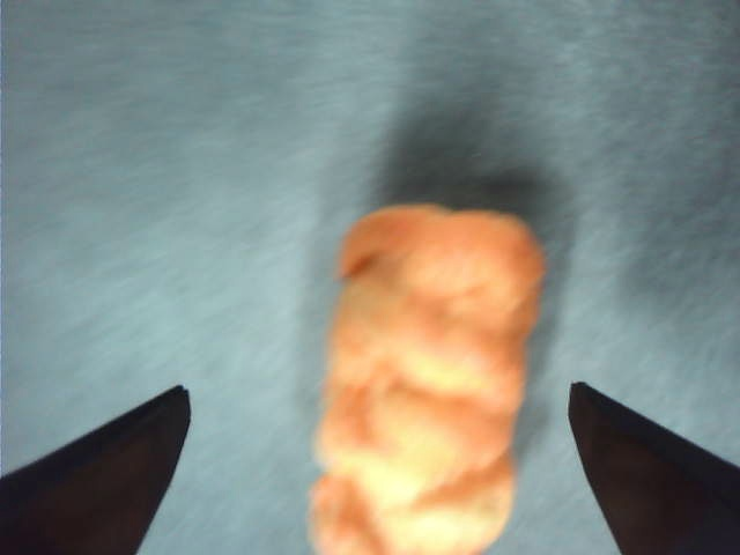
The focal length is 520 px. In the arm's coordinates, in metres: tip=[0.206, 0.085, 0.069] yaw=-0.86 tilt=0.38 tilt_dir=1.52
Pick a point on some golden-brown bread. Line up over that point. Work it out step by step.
Golden-brown bread: pixel (428, 370)
Where the gripper would land: (386, 396)
Offset right in the image: about 0.009 m
Offset up in the image: about 0.008 m
Image right, in the arm's axes = (cos(yaw), sin(yaw)) = (cos(-0.86), sin(-0.86)) = (0.652, -0.758)
Image up, in the arm's axes = (-sin(yaw), cos(yaw)) = (0.758, 0.652)
Move = offset right * image right + offset up * image up = 0.009 * (0.652, -0.758) + 0.008 * (0.758, 0.652) = (0.012, -0.002) m
New position = tip + move = (0.206, 0.085) + (0.012, -0.002) = (0.218, 0.083) m
Length of the move = sqrt(0.012^2 + (-0.002)^2) = 0.012 m
Lined up before moving (within 0.02 m)? 0.012 < 0.02, so yes
